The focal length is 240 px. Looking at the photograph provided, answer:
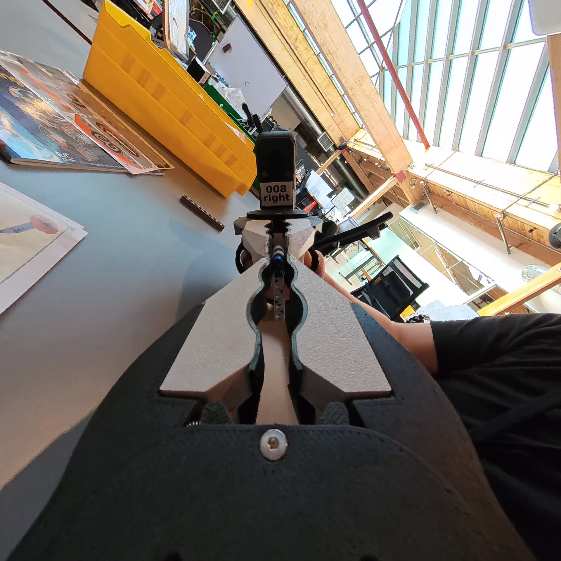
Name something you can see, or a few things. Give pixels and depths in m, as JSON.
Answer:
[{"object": "grey table", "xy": [106, 303], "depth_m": 0.151}, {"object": "printed box", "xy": [60, 127], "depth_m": 0.229}, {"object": "thin grey holed beam", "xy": [279, 299], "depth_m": 0.160}, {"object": "dark beam", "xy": [202, 212], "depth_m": 0.338}, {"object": "dark blue pin", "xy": [277, 260], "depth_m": 0.140}, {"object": "yellow bin", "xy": [170, 100], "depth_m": 0.372}]

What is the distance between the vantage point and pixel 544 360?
29.3 cm

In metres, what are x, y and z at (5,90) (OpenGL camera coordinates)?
(-0.239, 0.165, -0.205)

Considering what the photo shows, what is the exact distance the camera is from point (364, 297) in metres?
2.257

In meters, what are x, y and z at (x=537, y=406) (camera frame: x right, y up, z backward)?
(0.287, -0.140, -0.263)

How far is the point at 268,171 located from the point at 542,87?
6.094 m

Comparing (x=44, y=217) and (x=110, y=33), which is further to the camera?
(x=110, y=33)

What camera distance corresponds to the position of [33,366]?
0.350 ft

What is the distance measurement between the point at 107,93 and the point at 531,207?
615.8cm

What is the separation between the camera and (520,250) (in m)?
4.709

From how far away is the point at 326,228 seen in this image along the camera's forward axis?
1.276m

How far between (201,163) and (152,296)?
0.343 meters

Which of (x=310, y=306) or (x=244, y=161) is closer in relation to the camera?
(x=310, y=306)

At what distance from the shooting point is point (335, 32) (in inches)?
193.70

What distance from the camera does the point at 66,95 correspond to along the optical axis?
27.6 cm

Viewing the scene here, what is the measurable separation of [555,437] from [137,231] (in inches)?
18.25

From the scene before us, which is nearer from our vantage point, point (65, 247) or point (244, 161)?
point (65, 247)

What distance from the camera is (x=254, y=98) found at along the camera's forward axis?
10.642 ft
